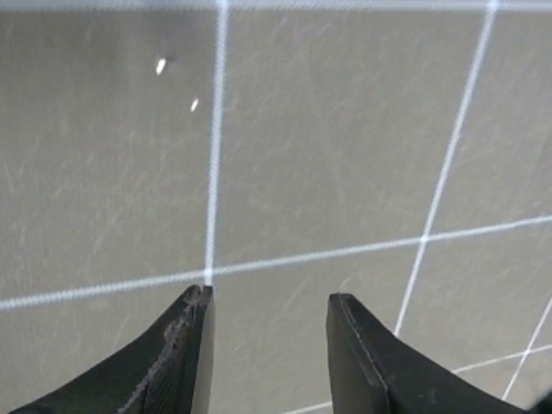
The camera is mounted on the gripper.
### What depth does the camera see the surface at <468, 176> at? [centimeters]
27.0

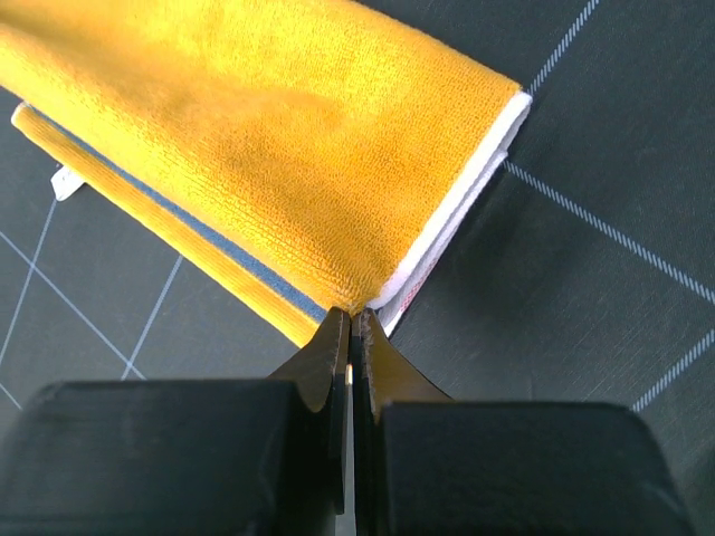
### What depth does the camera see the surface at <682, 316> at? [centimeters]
15.8

